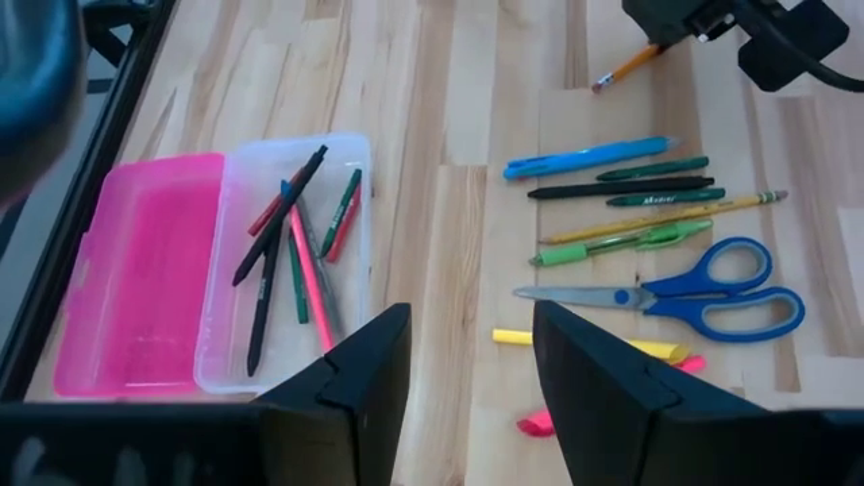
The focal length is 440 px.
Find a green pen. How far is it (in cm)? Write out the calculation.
Position in the image: (667, 235)
Endpoints: (531, 263), (712, 226)
Size in the image = sqrt((712 - 531)**2 + (263 - 226)**2) = 185 px
Physical size ~ 14.1 cm
Distance = focal length * physical size / size in the image = 440 * 14.1 / 185 = 33.5 cm
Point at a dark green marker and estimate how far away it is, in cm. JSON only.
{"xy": [706, 195], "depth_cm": 34.2}
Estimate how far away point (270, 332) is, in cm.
36.8
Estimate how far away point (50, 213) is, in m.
0.44
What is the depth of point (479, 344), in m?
0.34
